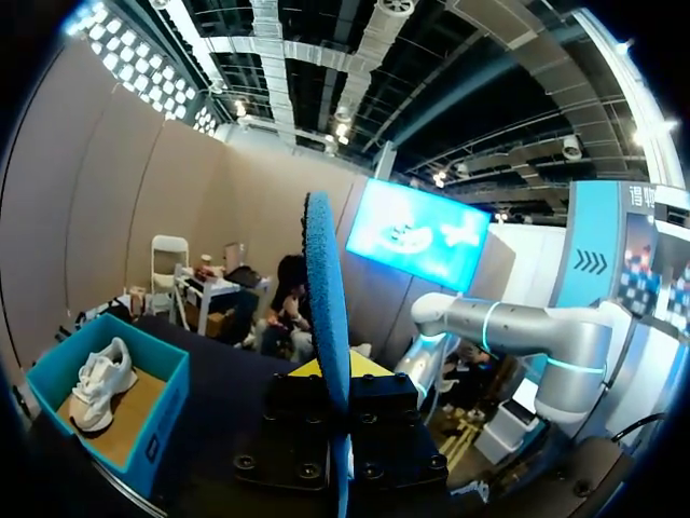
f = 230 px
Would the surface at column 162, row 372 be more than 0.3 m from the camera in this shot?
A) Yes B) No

A)

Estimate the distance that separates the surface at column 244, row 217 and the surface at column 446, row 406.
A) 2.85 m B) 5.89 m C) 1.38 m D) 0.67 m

A)

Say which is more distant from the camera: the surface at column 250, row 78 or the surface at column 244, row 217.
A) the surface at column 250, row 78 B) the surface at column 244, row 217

A)

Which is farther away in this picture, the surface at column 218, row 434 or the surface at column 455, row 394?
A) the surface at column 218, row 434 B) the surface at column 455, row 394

B)

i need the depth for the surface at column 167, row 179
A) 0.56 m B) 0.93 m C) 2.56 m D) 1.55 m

D)

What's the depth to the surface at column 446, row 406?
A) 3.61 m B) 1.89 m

B)

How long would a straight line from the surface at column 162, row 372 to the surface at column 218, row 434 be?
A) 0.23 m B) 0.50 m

A)

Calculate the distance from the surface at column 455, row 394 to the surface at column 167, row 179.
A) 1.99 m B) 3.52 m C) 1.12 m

B)

